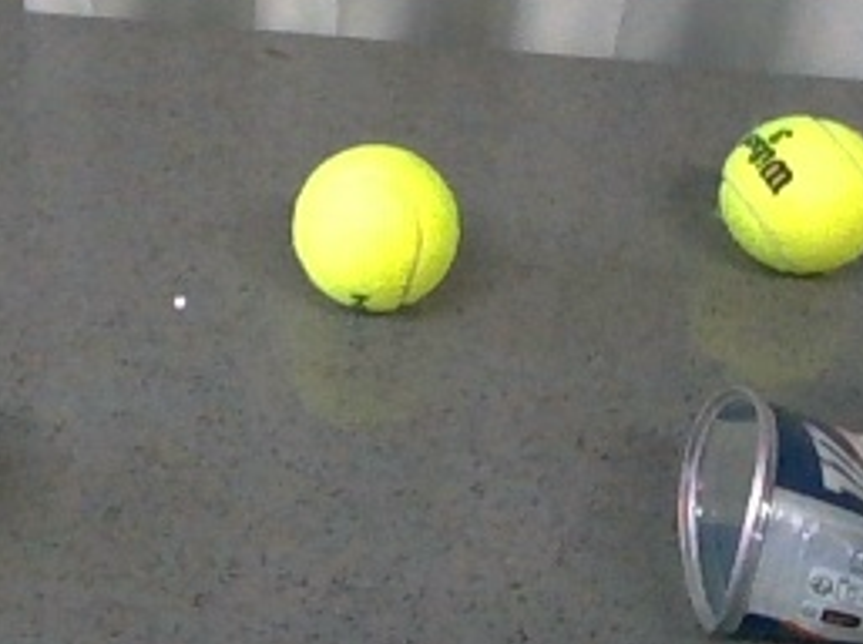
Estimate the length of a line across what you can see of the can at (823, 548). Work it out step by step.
Physical size: about 6.3 cm
Endpoints: (816, 639), (834, 428)
Size in pixels = sqrt((834 - 816)^2 + (639 - 428)^2) = 212 px
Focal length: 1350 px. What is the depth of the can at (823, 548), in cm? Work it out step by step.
Distance = focal length * physical size / size in pixels = 1350 * 6.3 / 212 = 40.1 cm
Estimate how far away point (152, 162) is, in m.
0.638
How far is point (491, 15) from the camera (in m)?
0.768
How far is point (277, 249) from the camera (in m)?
0.586
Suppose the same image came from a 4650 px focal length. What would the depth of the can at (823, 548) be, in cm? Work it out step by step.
Distance = focal length * physical size / size in pixels = 4650 * 6.3 / 212 = 138.2 cm
